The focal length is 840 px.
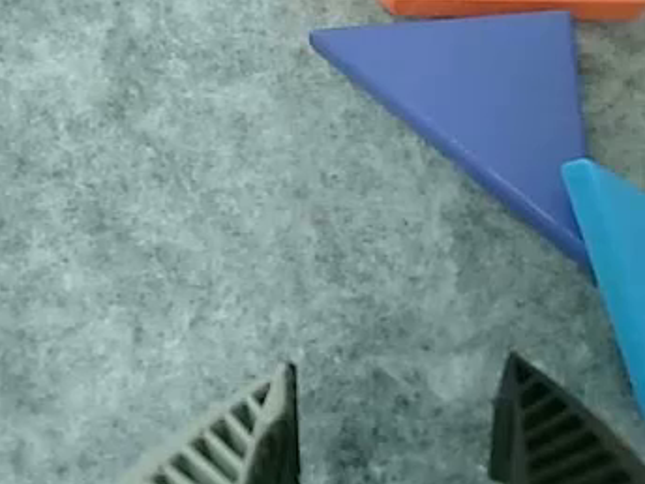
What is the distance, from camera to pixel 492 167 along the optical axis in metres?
0.145

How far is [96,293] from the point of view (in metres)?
0.153

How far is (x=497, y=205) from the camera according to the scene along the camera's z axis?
15.2 centimetres

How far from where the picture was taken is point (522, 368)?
5.01 inches

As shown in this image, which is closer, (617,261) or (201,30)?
(617,261)

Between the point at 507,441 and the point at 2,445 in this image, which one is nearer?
the point at 507,441

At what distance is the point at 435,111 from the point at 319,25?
31 millimetres

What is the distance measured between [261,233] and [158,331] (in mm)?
25

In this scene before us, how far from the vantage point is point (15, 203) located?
0.522 ft

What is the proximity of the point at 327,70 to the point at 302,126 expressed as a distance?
0.039 ft

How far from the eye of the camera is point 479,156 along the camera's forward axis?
0.146m

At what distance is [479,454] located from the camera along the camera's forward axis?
14.1 centimetres

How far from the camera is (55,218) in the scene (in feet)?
0.517

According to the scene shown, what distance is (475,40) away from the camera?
6.06 inches

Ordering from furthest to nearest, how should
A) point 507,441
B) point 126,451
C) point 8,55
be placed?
point 8,55
point 126,451
point 507,441

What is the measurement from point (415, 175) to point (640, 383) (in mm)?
54

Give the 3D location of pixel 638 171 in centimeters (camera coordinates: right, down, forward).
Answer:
(5.8, -1.3, 15.3)

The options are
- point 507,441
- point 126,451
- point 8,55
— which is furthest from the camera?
point 8,55

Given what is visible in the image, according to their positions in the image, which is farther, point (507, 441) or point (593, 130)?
point (593, 130)

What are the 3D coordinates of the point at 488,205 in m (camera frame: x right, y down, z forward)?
(0.030, -0.007, 0.152)

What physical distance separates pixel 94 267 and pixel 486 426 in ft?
0.245

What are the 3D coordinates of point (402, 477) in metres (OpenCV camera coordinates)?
(0.013, 0.040, 0.141)

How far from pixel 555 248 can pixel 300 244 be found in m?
0.046
